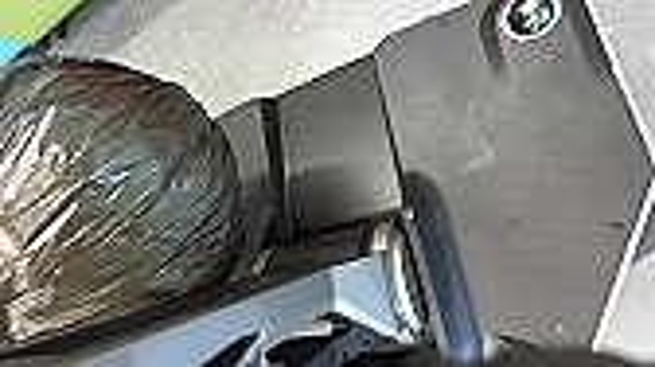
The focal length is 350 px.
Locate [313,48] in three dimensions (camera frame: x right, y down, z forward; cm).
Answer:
(-2.9, -30.3, 79.0)

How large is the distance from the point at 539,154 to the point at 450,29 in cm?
17.6

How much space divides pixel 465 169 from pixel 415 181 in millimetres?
56

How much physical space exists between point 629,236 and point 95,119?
0.449 metres

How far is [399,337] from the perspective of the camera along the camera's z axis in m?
0.339

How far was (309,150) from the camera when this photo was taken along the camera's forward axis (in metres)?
0.541

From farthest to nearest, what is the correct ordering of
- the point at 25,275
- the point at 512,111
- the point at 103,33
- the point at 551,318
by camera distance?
the point at 103,33, the point at 512,111, the point at 551,318, the point at 25,275

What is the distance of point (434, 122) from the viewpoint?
407mm

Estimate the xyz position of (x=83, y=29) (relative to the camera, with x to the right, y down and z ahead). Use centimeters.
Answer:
(-80.2, -51.1, 116.1)

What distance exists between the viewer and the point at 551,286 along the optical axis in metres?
0.337

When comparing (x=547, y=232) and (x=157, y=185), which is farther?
(x=547, y=232)

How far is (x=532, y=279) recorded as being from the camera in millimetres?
344

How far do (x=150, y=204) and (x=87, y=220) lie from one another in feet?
0.132

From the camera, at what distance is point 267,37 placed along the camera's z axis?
2.769ft

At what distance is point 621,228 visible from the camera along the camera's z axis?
318mm

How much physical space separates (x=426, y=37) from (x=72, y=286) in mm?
429

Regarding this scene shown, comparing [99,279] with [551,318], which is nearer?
[99,279]

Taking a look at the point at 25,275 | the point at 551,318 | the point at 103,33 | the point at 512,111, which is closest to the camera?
the point at 25,275

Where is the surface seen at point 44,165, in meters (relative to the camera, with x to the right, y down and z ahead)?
(-0.191, -0.012, 0.238)

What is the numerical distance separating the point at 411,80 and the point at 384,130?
3.03 inches

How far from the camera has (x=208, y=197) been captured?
29.7cm

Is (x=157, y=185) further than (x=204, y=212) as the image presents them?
No

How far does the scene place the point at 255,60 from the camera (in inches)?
33.79
